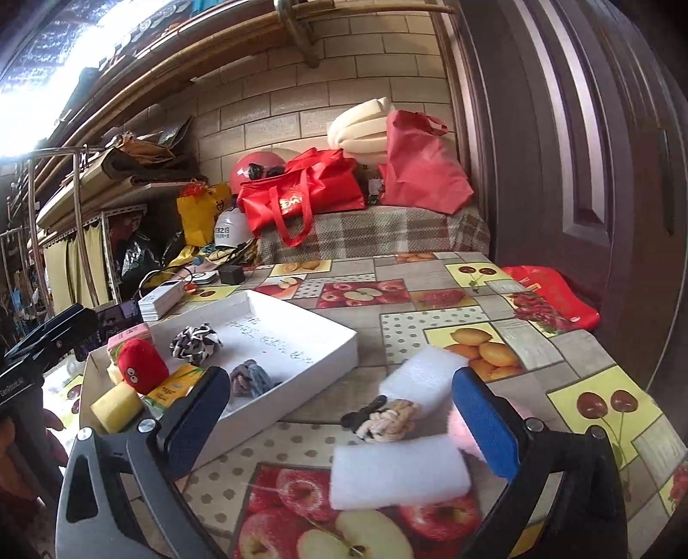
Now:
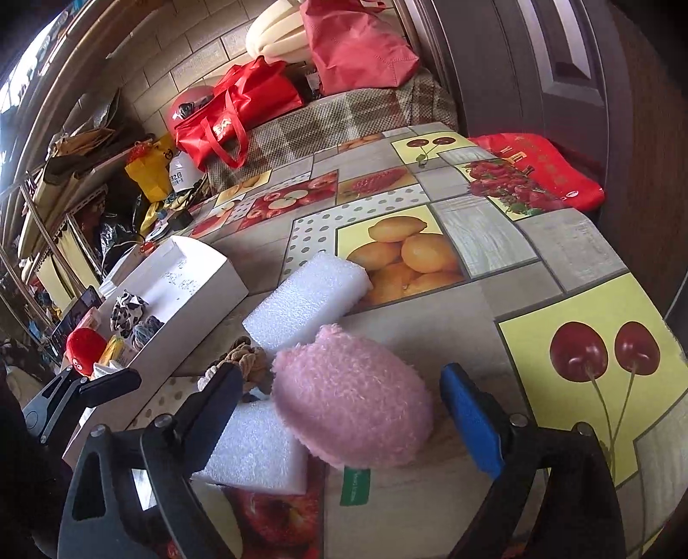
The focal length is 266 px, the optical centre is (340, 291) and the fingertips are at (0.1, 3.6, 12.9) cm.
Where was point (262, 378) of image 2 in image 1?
[415, 426]
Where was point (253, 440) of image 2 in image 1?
[433, 461]
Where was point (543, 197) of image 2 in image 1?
[564, 322]
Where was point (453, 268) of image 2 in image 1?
[516, 364]
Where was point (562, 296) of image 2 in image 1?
[579, 380]
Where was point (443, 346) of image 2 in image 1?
[521, 407]
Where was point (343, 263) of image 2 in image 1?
[453, 355]
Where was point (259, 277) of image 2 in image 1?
[365, 355]
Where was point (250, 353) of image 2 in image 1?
[411, 406]
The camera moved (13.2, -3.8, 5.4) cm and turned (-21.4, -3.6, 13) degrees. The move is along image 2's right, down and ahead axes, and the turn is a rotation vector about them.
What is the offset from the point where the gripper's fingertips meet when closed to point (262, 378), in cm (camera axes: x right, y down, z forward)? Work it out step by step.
Match in image 1: (415, 426)
Lens distortion: too large to triangulate
Depth by eye ≈ 14.8 cm
Right of the camera ≈ -4.6 cm
Down from the camera ≈ 5.1 cm
From the fingertips = (right, down, depth) - fingertips = (-4.6, 5.1, 14.8) - (0.1, 3.6, 12.9) = (-4.7, 1.5, 1.9) cm
Between the fingers? no
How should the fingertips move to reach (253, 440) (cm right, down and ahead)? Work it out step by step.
Match in image 1: (433, 461)
Lens distortion: too large to triangulate
Depth by eye ≈ 11.4 cm
Right of the camera ≈ -4.4 cm
Down from the camera ≈ 7.5 cm
From the fingertips = (right, down, depth) - fingertips = (-4.4, 7.5, 11.4) - (0.1, 3.6, 12.9) = (-4.5, 3.9, -1.5) cm
Between the fingers? no
